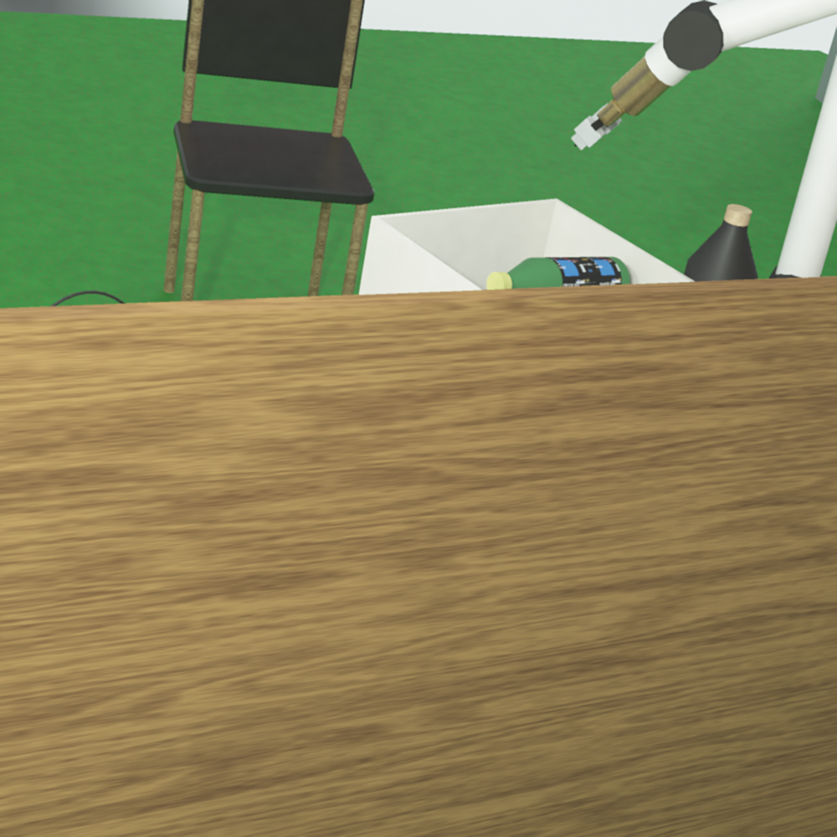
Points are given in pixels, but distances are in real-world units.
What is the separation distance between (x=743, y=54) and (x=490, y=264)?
5.83 metres

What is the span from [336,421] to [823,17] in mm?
1125

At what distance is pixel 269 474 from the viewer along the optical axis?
1.22 m

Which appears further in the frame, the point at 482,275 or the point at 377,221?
the point at 482,275

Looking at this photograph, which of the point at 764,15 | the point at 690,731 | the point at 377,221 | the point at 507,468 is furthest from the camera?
the point at 764,15

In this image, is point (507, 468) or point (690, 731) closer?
point (507, 468)

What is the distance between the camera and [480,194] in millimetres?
5028

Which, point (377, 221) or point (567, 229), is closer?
point (377, 221)

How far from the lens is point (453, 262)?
197.7cm

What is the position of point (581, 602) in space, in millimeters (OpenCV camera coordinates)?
(155, 175, 1459)

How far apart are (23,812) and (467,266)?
97.0 cm

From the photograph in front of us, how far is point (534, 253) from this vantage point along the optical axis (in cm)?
205.6

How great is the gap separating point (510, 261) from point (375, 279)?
238mm

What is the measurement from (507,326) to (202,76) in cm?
463.6

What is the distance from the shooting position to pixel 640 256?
192.0cm

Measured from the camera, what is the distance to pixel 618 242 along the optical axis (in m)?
1.95

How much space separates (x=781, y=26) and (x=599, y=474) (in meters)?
0.91

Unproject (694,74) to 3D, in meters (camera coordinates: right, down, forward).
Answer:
(1.249, -1.556, 6.917)

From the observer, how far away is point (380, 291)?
73.97 inches

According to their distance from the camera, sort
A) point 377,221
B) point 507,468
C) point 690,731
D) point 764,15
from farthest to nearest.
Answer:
point 764,15 > point 377,221 > point 690,731 > point 507,468

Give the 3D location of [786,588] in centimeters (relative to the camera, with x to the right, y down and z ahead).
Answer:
(38.2, 17.7, 158.6)

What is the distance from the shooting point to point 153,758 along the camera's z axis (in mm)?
1321

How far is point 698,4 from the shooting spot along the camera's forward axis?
6.757 ft
